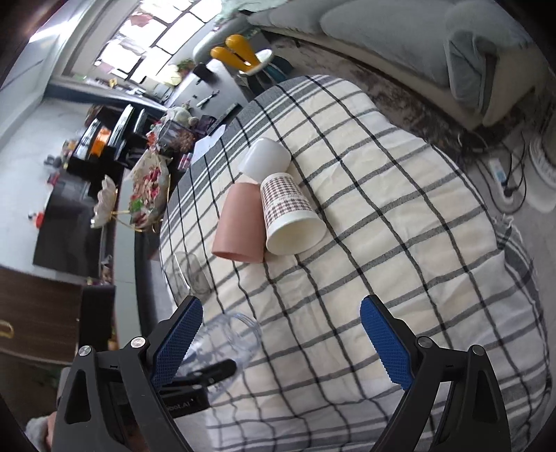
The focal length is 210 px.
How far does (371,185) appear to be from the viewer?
0.243m

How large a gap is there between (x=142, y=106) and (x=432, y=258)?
3506mm

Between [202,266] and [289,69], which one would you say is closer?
[202,266]

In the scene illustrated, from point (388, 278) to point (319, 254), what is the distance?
9.1 centimetres

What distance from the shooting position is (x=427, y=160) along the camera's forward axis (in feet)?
0.671

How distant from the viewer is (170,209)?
0.527 meters

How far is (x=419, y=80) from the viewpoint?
0.433m

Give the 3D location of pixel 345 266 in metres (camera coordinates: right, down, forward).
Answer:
(0.077, 0.032, 0.243)

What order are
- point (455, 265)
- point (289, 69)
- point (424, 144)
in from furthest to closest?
point (289, 69), point (424, 144), point (455, 265)

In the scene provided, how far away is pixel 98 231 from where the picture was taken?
4.943 feet

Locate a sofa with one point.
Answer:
(434,45)

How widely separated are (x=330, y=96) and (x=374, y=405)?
46.0 cm

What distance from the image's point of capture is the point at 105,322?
3.72 inches

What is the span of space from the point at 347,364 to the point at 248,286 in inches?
7.19

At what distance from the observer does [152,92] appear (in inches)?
119.15

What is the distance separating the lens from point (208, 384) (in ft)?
0.450

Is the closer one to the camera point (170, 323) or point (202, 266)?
point (170, 323)

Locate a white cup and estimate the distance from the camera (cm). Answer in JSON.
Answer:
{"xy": [264, 156], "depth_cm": 27.9}

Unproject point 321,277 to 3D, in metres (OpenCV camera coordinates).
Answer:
(0.049, 0.047, 0.257)
